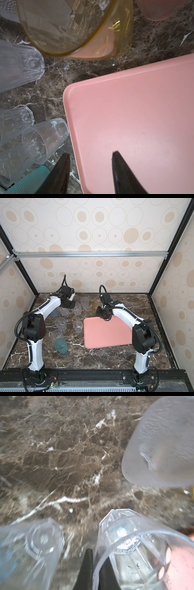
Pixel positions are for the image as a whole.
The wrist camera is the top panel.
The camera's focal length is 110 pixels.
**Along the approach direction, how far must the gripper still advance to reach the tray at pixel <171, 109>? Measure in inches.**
3.0in

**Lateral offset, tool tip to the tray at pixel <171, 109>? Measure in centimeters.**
12.3cm right

